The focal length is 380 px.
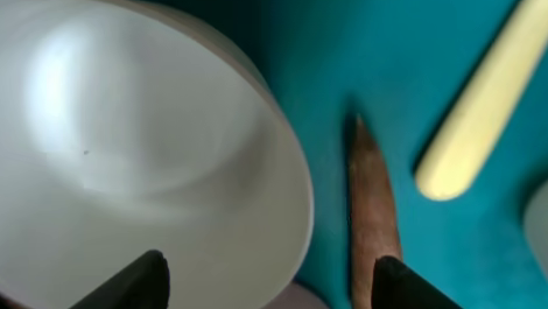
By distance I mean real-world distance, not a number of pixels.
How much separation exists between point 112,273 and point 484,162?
150mm

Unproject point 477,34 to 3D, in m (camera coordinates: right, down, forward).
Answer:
(0.066, -0.039, 0.122)

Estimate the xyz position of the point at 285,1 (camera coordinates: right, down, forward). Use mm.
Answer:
(4, -49, 119)

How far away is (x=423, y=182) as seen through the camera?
0.149m

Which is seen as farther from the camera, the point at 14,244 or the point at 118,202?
the point at 118,202

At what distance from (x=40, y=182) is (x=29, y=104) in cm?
2.9

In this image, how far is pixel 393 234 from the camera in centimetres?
15.1

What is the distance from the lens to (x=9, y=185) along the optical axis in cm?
12.8

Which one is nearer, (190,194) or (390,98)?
(390,98)

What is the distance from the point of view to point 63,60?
12.4 cm

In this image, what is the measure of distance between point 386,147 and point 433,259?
6.8cm

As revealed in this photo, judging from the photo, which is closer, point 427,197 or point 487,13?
point 487,13

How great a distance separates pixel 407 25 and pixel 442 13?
0.011 metres

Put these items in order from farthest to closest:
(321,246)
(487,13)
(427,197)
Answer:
(321,246)
(427,197)
(487,13)

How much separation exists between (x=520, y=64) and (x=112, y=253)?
0.160 m

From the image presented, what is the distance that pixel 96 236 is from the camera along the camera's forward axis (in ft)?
0.488

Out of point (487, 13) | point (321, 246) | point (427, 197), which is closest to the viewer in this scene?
point (487, 13)

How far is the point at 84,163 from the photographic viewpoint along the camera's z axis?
144 millimetres

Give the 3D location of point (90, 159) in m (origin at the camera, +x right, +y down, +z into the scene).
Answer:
(-0.070, 0.002, 0.144)

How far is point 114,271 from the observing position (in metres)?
0.147

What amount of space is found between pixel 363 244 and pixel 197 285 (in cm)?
6.6

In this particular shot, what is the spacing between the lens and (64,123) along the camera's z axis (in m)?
0.134

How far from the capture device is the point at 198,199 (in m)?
0.156
